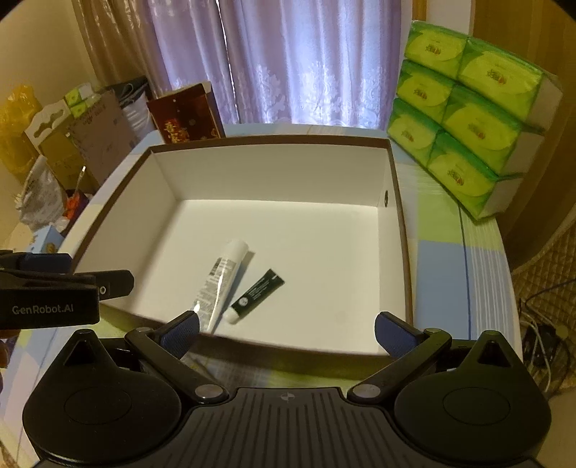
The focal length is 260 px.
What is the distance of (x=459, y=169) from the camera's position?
0.338 metres

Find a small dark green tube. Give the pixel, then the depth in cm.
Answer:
[259, 292], 31.7 cm

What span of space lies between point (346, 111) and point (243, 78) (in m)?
0.574

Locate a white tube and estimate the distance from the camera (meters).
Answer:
[221,279], 0.319 meters

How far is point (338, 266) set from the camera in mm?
335

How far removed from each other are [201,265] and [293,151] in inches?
7.76

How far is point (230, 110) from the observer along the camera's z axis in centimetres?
137.6

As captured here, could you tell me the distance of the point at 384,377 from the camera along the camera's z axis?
62mm

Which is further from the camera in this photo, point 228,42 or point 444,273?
point 228,42

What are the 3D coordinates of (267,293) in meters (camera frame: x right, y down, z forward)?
(-0.023, 0.054, 0.324)

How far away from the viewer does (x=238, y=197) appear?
1.374 feet

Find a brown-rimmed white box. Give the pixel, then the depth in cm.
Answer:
(169,179), 40.6 cm

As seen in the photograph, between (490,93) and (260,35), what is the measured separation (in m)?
1.225

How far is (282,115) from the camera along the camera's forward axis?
138.5 centimetres

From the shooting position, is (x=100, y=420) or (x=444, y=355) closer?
(x=100, y=420)

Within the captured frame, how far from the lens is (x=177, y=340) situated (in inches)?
3.98

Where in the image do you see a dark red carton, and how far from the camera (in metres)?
[187, 115], 0.393 metres

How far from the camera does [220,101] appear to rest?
134.2 cm

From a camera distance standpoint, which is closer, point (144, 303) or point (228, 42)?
point (144, 303)

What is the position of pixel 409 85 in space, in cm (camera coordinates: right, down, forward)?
(22.1, -29.2, 37.9)

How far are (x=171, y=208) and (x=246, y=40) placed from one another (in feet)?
3.800
